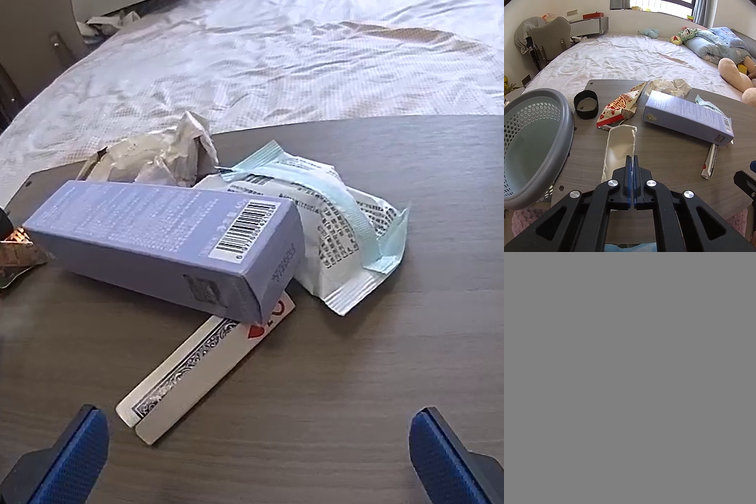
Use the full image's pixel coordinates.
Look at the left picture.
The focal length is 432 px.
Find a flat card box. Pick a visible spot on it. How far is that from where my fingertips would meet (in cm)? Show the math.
Where the fingertips would meet: at (264, 413), depth ≈ 12.9 cm
Flat card box: at (190, 380), depth ≈ 16.6 cm
Ahead = object depth - fingertip depth = 16.6 - 12.9 = 3.7 cm
Right of the fingertips ≈ -2.9 cm
Down from the fingertips ≈ -0.3 cm
Distance = √(ahead² + right² + down²) = √(3.7² + (-2.9)² + (-0.3)²) = 4.7 cm
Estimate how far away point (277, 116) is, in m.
0.510
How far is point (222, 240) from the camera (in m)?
0.161
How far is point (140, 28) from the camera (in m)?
1.104
